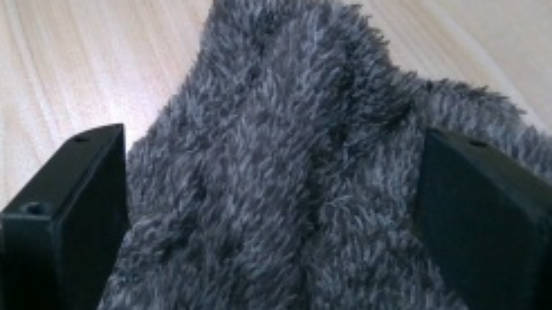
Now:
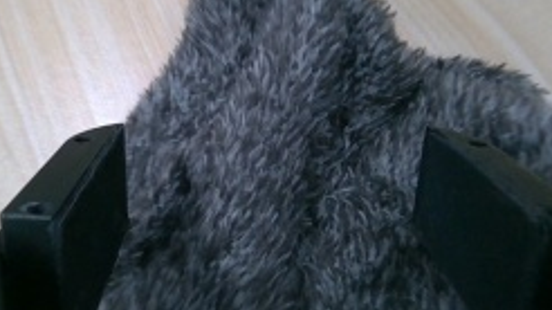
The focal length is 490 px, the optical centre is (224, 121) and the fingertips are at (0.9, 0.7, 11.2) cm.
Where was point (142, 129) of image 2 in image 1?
[161, 141]
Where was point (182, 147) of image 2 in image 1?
[199, 158]
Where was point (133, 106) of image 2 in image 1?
[153, 121]
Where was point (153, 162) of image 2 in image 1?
[172, 172]
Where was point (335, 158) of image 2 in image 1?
[335, 169]
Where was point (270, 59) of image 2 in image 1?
[277, 81]
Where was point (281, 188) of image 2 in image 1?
[287, 195]
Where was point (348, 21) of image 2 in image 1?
[347, 48]
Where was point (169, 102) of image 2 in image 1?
[185, 117]
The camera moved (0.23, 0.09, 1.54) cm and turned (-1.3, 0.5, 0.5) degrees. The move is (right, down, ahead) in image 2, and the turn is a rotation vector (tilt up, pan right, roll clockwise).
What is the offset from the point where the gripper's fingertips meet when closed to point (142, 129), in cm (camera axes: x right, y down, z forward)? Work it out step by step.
Same point in image 1: (161, 141)
Lens distortion: small
Without the rotation = (161, 141) rotated by (1.3, -0.5, -0.5) degrees = (157, 130)
Shift in x = 157 - 142 = 15 px
Pixels from centre = 157 - 224 = -67 px
Depth = (focal length · move right - pixels from centre · move ahead) / shift = (490 · 0.23 - (-67) · 1.54) / 15 = (112.7 - (-103.18)) / 15 = 215.88 / 15 = 14.4 cm
Right of the camera = (x - centre x) · depth / focal length = (142 - 224) · 14.4 / 490 = -2.4 cm
Down from the camera = (y - centre y) · depth / focal length = (129 - 121) · 14.4 / 490 = 0.2 cm
Offset = (right, down, depth) - fingertips = (-2.4, 0.2, 14.4) - (0.9, 0.7, 11.2) = (-3.3, -0.5, 3.2) cm
Would closing now pinch that exact spot? no
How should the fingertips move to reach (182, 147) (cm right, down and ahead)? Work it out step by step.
Same point in image 1: (199, 158)
Lens distortion: small
Without the rotation = (199, 158) rotated by (1.3, -0.5, -0.5) degrees = (195, 147)
Shift in x = 195 - 182 = 13 px
Pixels from centre = 195 - 224 = -29 px
Depth = (focal length · move right - pixels from centre · move ahead) / shift = (490 · 0.23 - (-29) · 1.54) / 13 = (112.7 - (-44.66)) / 13 = 157.36 / 13 = 12.1 cm
Right of the camera = (x - centre x) · depth / focal length = (182 - 224) · 12.1 / 490 = -1.0 cm
Down from the camera = (y - centre y) · depth / focal length = (147 - 121) · 12.1 / 490 = 0.6 cm
Offset = (right, down, depth) - fingertips = (-1.0, 0.6, 12.1) - (0.9, 0.7, 11.2) = (-1.9, -0.1, 0.9) cm
Would closing now pinch that exact spot? maybe
